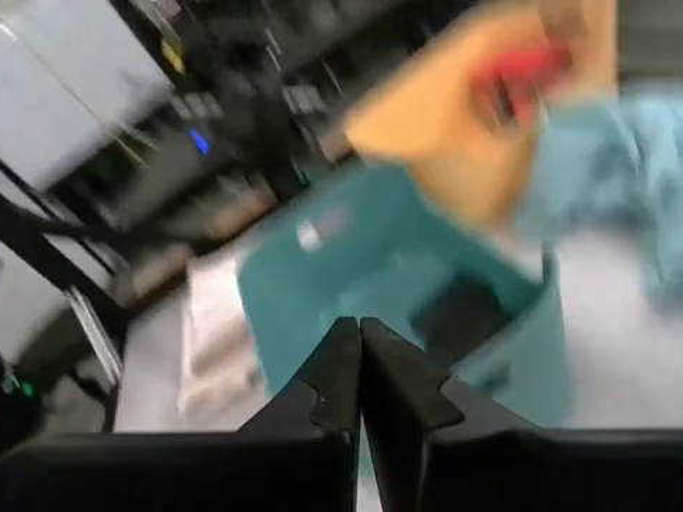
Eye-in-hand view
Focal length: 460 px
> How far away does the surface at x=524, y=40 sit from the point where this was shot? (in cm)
about 56.1 centimeters
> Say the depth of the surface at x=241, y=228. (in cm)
about 76.4 centimeters
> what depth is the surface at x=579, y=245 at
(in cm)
about 40.7 centimeters
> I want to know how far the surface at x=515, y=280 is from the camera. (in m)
about 0.336 meters
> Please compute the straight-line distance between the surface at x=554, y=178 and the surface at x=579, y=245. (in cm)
about 6.5 centimeters
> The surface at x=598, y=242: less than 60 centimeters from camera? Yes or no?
yes
